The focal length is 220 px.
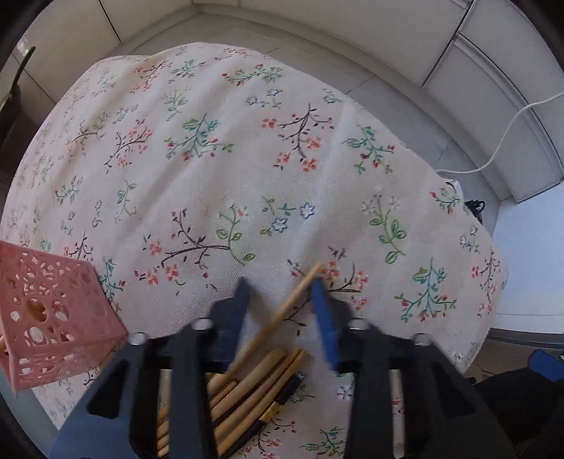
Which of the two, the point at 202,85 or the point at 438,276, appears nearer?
the point at 438,276

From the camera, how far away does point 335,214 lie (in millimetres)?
130

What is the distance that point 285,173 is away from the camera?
13.6 centimetres

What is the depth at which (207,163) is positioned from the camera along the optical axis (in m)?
0.138

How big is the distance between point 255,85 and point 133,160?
119 mm

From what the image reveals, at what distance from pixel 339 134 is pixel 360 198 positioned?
50 millimetres

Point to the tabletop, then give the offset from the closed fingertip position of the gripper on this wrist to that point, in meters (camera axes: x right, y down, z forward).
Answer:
(246, 159), offset (-0.023, -0.082, 0.008)

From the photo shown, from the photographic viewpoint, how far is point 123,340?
11.3 centimetres

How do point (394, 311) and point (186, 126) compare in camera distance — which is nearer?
point (394, 311)

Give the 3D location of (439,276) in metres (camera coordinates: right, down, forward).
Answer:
(0.111, 0.033, 0.121)

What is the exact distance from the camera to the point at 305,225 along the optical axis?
5.08 inches

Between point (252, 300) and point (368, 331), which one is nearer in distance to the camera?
point (368, 331)

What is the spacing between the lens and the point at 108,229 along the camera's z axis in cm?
12.9

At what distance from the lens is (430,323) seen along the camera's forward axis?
0.378 ft

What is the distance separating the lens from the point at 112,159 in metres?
0.141

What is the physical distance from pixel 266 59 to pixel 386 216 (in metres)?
0.182

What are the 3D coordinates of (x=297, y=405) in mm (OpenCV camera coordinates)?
(10, 112, 106)

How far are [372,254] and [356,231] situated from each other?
1.7cm

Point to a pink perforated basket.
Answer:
(46,317)
